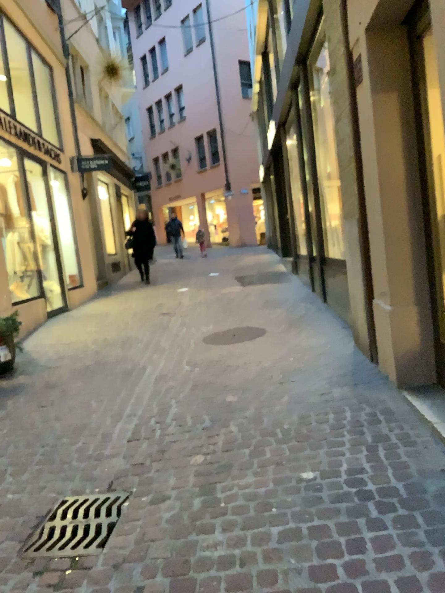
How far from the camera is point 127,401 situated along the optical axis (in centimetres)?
377

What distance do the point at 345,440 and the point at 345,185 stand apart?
2.25 meters

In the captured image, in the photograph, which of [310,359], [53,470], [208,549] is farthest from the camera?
[310,359]

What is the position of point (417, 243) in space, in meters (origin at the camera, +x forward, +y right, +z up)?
(3.13, 1.23, 0.29)

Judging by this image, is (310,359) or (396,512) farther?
(310,359)

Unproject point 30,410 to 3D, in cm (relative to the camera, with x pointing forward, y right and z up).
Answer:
(377, -145, -91)

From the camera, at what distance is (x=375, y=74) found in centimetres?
311

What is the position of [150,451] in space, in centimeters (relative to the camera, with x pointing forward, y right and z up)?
(289, -41, -94)

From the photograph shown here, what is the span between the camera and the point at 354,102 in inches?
144

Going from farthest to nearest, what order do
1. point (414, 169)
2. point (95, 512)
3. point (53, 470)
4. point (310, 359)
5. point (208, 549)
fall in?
point (310, 359) > point (414, 169) > point (53, 470) > point (95, 512) > point (208, 549)

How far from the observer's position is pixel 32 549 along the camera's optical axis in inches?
84.0

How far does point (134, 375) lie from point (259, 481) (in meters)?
2.23

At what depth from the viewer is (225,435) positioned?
2.95m

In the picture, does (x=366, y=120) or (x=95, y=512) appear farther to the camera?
(x=366, y=120)

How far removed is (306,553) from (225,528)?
376 mm

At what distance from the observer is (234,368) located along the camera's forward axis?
13.8 feet

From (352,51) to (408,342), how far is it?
79.9 inches

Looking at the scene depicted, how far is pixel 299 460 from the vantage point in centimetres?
252

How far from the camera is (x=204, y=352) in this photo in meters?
4.82

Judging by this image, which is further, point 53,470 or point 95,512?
point 53,470

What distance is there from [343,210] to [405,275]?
3.95ft

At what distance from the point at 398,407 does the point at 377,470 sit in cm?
72

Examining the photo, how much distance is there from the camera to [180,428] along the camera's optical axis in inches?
124
